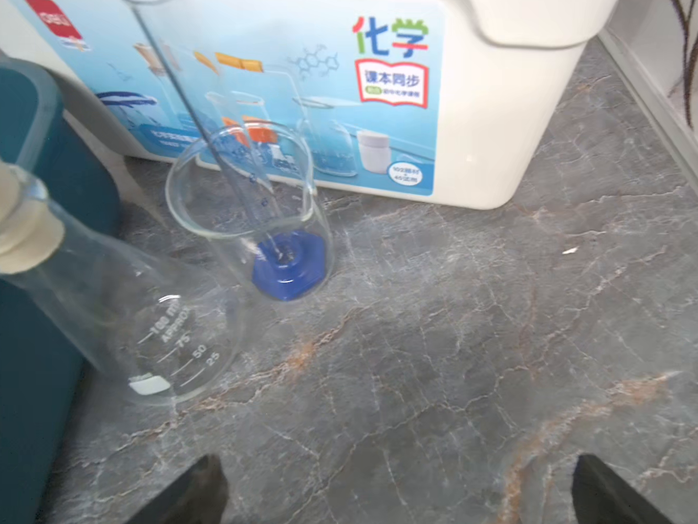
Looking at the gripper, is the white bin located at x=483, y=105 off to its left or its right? right
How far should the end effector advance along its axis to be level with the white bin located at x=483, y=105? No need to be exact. roughly 10 cm
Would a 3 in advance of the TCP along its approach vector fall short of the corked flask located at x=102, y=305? nope
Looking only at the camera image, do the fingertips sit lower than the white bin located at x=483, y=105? yep
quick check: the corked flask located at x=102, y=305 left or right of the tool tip left
